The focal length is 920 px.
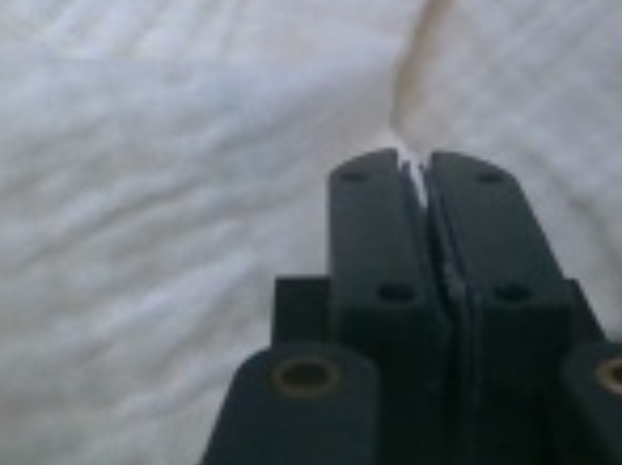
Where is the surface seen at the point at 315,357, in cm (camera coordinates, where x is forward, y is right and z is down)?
(7.4, 0.0, 1.0)

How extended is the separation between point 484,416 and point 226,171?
5.8cm

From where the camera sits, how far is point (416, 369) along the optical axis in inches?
3.10

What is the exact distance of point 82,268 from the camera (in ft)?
0.399

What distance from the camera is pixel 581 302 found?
0.079 metres

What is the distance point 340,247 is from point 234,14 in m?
0.071

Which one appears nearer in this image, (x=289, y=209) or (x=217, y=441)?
(x=217, y=441)

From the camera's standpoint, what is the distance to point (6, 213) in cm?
12.7

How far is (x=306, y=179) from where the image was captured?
0.397ft

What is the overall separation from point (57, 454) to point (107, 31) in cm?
7.0

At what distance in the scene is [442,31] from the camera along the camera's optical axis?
0.429ft

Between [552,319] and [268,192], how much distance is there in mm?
54

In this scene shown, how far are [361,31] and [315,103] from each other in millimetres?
15

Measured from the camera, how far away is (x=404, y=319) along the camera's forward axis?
77 mm

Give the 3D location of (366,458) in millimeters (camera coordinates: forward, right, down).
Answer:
(62, 4, 15)

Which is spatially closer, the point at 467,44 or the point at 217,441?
the point at 217,441

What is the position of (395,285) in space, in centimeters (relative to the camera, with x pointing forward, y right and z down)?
(8.0, 0.7, 0.4)

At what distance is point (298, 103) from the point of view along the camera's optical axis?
126 mm

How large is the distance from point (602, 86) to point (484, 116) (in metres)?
0.016

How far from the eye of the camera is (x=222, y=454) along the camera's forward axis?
0.063 metres
